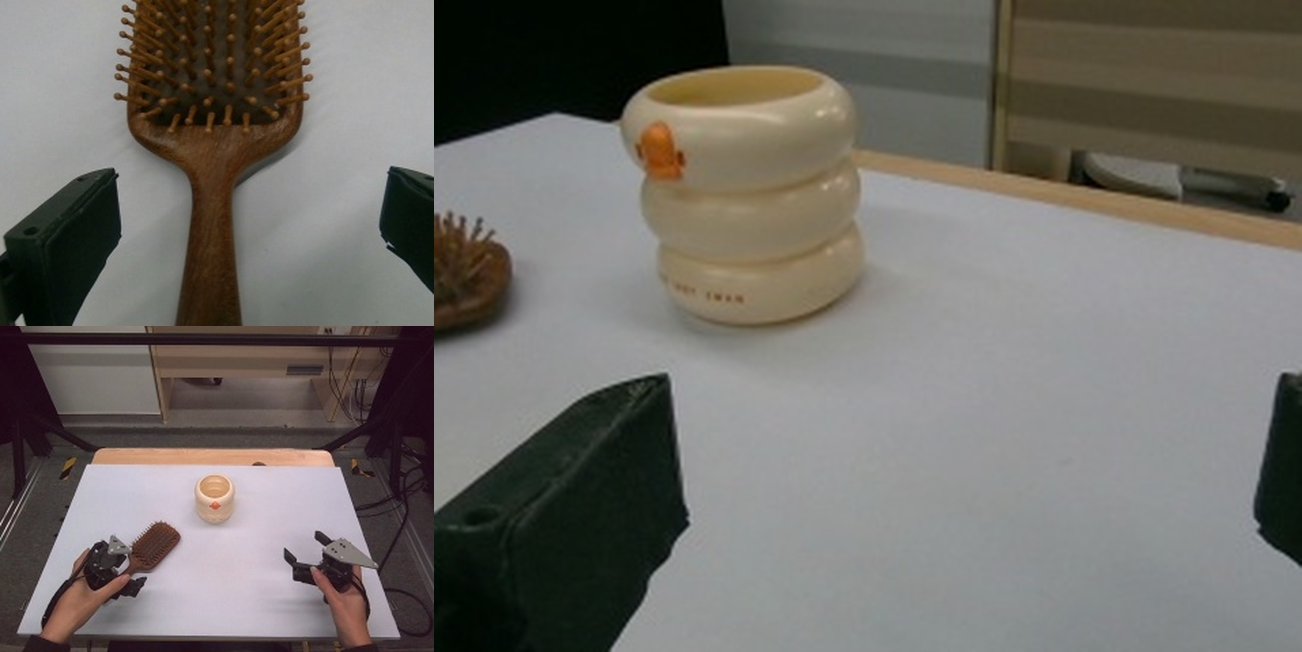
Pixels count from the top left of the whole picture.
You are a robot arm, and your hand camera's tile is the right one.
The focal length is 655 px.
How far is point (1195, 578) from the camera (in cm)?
18.8
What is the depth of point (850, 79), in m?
1.56
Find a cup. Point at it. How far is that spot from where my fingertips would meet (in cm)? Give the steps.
Where the fingertips would meet: at (961, 398), depth ≈ 11.2 cm
Cup: at (748, 193), depth ≈ 27.0 cm
Forward = object depth - fingertip depth = 27.0 - 11.2 = 15.8 cm
Right of the fingertips ≈ -7.6 cm
Down from the fingertips ≈ -7.5 cm
Straight-line distance = sqrt(forward^2 + right^2 + down^2) = sqrt(15.8^2 + (-7.6)^2 + (-7.5)^2) = 19.1 cm
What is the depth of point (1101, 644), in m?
0.17
